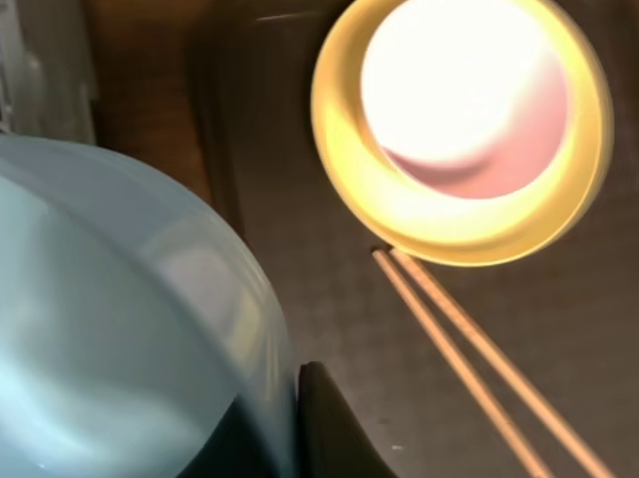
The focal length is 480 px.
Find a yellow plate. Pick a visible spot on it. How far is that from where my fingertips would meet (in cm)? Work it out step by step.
Where the fingertips would meet: pixel (279, 388), depth ≈ 9.5 cm
Yellow plate: pixel (460, 232), depth ≈ 29.0 cm
Forward = object depth - fingertip depth = 29.0 - 9.5 = 19.5 cm
Right of the fingertips ≈ 10.9 cm
Down from the fingertips ≈ -2.6 cm
Straight-line distance = √(forward² + right² + down²) = √(19.5² + 10.9² + (-2.6)²) = 22.5 cm
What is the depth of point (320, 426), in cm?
6.7
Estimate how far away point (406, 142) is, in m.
0.29
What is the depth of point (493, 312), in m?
0.29
